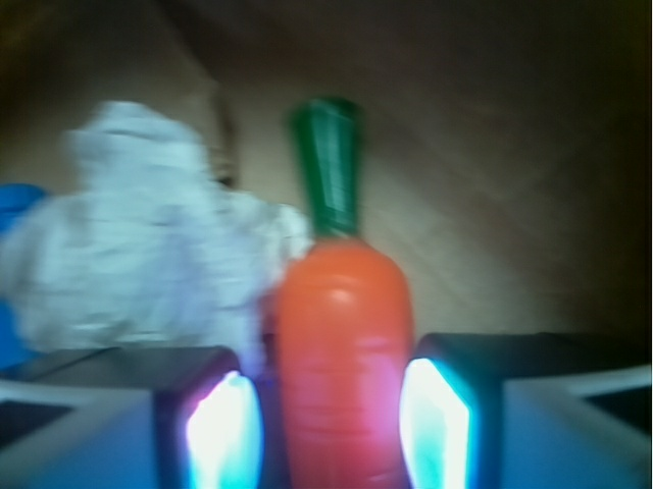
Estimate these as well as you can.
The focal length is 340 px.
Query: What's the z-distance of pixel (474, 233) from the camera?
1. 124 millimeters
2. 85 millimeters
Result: 2.
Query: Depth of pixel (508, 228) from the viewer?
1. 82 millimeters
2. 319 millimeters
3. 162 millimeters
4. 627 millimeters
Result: 1.
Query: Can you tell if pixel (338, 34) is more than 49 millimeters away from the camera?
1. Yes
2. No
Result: 1.
